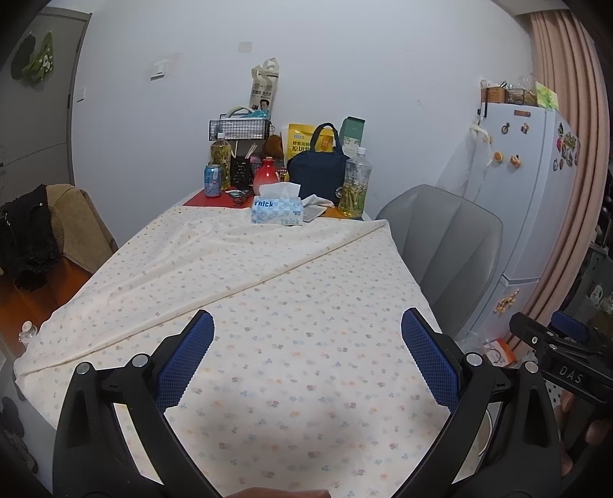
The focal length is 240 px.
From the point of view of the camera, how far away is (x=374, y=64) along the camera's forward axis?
864mm

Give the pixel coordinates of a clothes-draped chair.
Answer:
(57, 229)

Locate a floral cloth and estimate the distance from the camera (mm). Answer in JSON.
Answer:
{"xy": [267, 306], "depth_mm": 363}

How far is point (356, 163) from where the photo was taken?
0.704 m

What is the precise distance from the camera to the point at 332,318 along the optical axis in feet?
1.165

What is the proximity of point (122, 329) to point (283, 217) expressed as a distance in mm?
462

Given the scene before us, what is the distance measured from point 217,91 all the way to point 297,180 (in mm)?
663

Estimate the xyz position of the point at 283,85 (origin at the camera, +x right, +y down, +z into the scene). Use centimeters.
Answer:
(-10.7, -74.9, 91.5)

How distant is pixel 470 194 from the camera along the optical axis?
3.469ft

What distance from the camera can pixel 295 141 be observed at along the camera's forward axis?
0.897 m

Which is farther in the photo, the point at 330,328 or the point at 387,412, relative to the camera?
the point at 330,328

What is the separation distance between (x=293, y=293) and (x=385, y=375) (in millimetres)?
204

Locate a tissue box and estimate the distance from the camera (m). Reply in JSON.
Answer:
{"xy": [277, 210], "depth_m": 0.605}

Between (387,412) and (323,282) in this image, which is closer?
(387,412)

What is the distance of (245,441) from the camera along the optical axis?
0.171m

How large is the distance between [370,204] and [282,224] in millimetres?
737

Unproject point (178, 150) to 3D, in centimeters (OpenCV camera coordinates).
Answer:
(-66.5, -49.5, 102.5)

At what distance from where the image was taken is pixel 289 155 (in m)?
0.921

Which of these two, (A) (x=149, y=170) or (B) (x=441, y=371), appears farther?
(A) (x=149, y=170)

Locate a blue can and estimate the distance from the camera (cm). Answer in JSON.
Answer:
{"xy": [213, 179], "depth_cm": 76.8}

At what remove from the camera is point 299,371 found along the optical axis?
265 millimetres

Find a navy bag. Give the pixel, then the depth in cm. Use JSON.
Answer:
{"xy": [317, 168], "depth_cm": 78.0}
